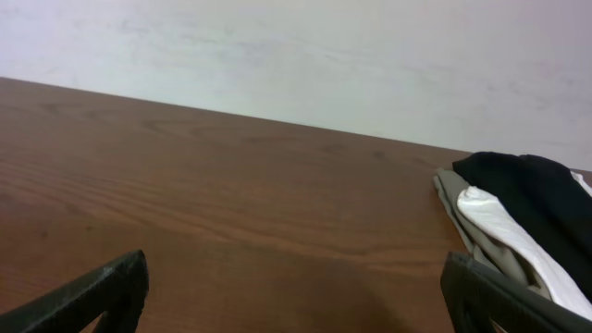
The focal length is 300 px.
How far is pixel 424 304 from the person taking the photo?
0.29 meters

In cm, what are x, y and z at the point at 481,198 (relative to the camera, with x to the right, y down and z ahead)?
(24.6, 4.3, 38.9)

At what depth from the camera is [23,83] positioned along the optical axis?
2.061 ft

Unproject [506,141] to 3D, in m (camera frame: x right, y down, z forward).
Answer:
(0.420, -0.047, 0.585)

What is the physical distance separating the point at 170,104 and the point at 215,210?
1.162ft

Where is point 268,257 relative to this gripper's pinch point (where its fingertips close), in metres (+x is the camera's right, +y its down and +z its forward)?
(-0.025, 0.061, 0.217)

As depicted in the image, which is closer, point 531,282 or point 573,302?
point 573,302

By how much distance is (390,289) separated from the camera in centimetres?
29.6

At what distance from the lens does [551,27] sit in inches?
19.20

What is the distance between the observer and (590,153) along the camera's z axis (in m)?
0.58

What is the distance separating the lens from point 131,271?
0.280 feet

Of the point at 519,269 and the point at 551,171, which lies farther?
the point at 551,171

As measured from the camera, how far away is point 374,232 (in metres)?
0.36

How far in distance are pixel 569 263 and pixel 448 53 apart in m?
0.37

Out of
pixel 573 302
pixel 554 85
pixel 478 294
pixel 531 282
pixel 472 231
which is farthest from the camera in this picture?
pixel 554 85

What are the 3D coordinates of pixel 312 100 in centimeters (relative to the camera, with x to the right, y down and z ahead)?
(3.7, -12.6, 58.5)

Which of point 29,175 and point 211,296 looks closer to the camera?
point 211,296

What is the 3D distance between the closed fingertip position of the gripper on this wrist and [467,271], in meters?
0.05

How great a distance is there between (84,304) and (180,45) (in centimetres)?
58.1

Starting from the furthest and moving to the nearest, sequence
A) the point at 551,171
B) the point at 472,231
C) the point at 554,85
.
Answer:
the point at 554,85 → the point at 551,171 → the point at 472,231

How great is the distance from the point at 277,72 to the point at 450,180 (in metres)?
0.35

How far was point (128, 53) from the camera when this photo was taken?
58.0cm

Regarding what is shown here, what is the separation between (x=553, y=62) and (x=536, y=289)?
0.44 m

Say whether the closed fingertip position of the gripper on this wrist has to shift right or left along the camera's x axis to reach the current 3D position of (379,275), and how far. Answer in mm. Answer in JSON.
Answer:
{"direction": "right", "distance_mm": 90}

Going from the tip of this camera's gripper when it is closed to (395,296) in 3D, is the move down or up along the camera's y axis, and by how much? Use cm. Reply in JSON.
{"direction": "down", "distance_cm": 9.3}

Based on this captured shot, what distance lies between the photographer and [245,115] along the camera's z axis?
616mm

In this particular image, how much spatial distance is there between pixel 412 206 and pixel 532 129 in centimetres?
35.2
